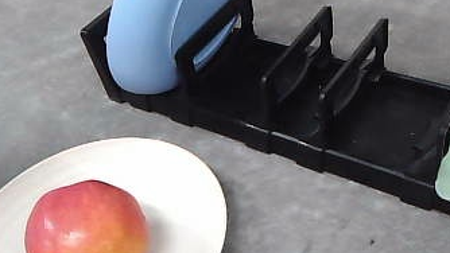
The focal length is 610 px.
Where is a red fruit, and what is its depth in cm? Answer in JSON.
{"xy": [85, 233], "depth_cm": 38.5}
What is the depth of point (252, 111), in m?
0.534
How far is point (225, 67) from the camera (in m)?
0.574
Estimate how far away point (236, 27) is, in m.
0.582
